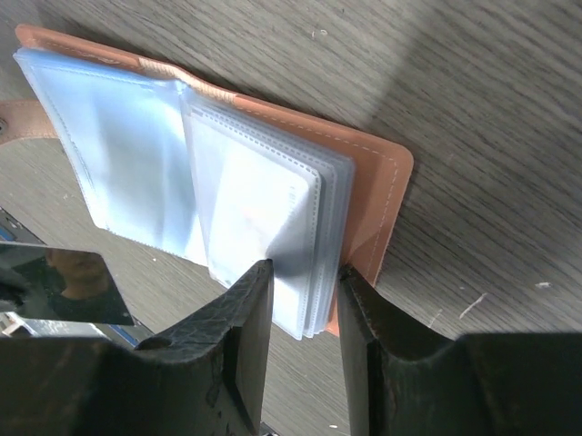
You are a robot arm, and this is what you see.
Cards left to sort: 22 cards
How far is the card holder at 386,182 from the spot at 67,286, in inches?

5.2

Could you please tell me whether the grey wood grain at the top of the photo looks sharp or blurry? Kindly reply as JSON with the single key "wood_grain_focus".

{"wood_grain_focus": "sharp"}

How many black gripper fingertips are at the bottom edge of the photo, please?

Two fingertips

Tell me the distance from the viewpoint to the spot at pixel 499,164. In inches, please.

3.7

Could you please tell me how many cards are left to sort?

There are 22 cards left to sort.

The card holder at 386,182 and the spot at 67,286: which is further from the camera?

spot at 67,286

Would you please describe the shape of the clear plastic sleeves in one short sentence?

The clear plastic sleeves are rectangular.

